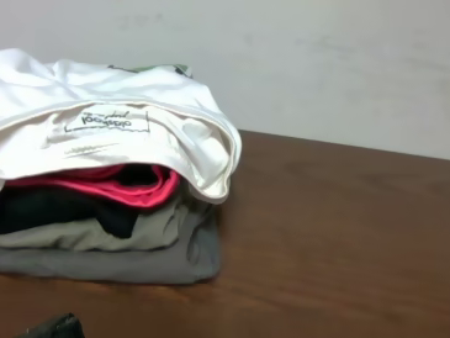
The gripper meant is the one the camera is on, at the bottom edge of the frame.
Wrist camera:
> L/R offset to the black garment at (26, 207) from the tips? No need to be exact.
Left: 18 cm
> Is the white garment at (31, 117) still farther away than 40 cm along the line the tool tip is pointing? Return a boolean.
False
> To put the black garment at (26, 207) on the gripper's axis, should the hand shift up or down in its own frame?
Down
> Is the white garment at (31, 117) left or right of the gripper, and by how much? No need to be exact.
Left: 16 cm
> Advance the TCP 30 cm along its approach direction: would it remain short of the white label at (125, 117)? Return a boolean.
False
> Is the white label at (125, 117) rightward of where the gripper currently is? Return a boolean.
False
